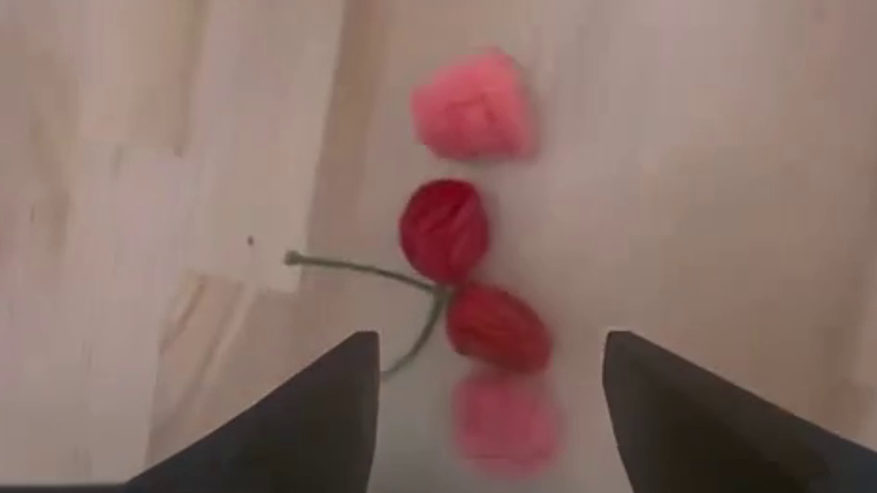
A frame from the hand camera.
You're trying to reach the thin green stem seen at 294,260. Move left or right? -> Left.
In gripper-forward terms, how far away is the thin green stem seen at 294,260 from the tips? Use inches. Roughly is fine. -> Approx. 3 inches.
